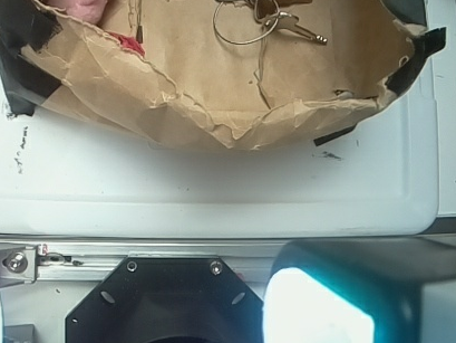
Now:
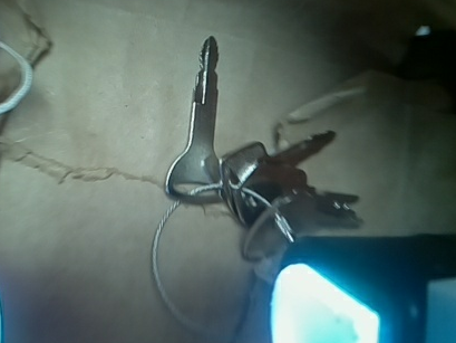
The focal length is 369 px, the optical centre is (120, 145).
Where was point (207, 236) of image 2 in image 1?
[238, 15]
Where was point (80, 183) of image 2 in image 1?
[176, 1]
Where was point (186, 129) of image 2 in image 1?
out of view
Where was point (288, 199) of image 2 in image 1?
out of view
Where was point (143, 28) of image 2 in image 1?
out of view
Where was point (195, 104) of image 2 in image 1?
out of view
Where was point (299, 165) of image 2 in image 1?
out of view
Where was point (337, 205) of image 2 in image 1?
out of view
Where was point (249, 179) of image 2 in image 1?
out of view
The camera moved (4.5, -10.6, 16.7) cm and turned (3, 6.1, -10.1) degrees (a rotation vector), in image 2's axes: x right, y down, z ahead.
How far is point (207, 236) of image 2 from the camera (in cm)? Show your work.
In image 1: (238, 15)
Lens distortion: small
Corrected for the turn = (238, 15) rotated by (-3, -6.1, 10.1) degrees = (213, 58)
Disparity in y = 58 - 236 = -178 px
Pixels from centre = 58 - 145 = -87 px
Depth = (focal length · move down - pixels from centre · move ahead) / disparity = (369 · (-10.6) - (-87) · 16.7) / (-178) = (-3911.4 - (-1452.9)) / (-178) = -2458.5 / (-178) = 13.8 cm
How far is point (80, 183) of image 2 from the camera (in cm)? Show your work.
In image 1: (176, 1)
Lens distortion: small
Corrected for the turn = (176, 1) rotated by (-3, -6.1, 10.1) degrees = (158, 33)
Disparity in y = 33 - 183 = -150 px
Pixels from centre = 33 - 145 = -112 px
Depth = (focal length · move down - pixels from centre · move ahead) / disparity = (369 · (-10.6) - (-112) · 16.7) / (-150) = (-3911.4 - (-1870.4)) / (-150) = -2041 / (-150) = 13.6 cm
